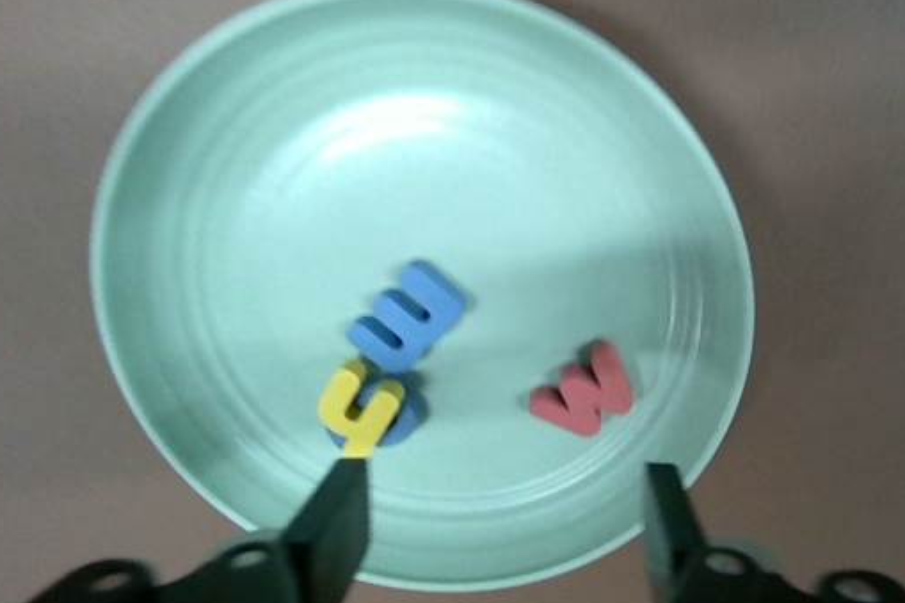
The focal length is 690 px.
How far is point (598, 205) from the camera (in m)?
0.212
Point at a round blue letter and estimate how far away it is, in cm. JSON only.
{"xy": [399, 422], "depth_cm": 23.6}
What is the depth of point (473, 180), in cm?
21.3
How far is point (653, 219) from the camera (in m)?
0.208
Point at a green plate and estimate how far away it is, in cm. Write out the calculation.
Pixel: (422, 139)
Edges: (118, 140), (730, 423)
Apparent size = √((730 - 118)² + (423 - 140)²) = 674 px
True size ≈ 19.6 cm
Distance from the camera = focal length · true size / apparent size = 690 · 19.6 / 674 = 20.1 cm
